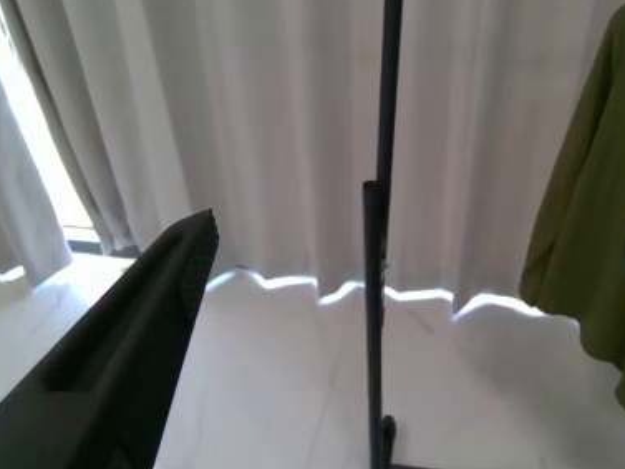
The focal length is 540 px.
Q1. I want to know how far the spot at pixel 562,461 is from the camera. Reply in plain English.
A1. Looking through the camera, the spot at pixel 562,461 is about 114.2 cm away.

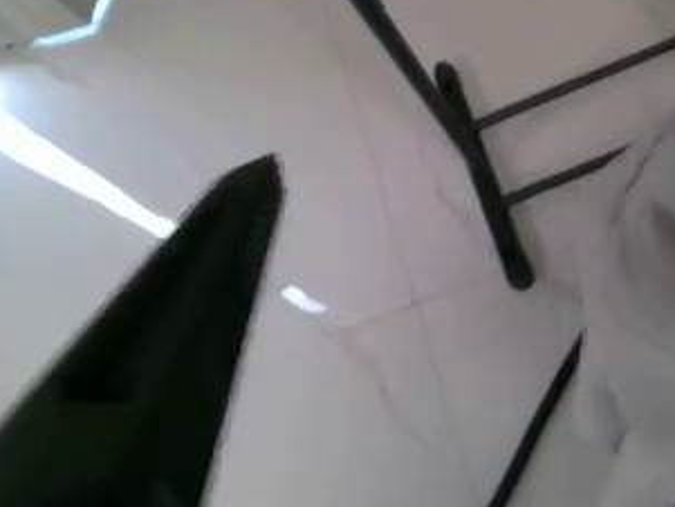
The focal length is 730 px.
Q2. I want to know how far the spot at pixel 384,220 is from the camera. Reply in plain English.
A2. Looking through the camera, the spot at pixel 384,220 is about 119.5 cm away.

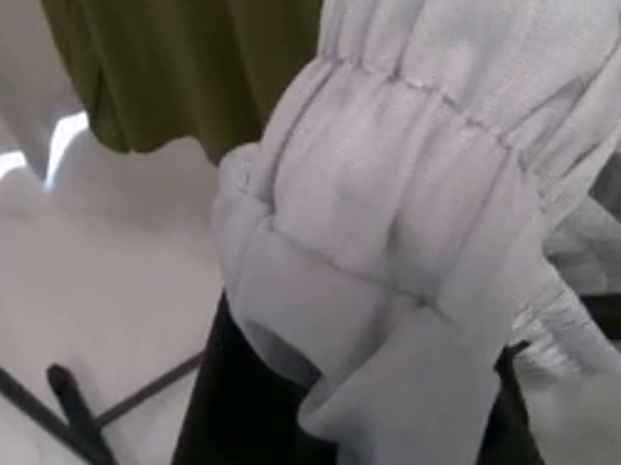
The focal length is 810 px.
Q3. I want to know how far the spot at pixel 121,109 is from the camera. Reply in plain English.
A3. Looking through the camera, the spot at pixel 121,109 is about 88.7 cm away.

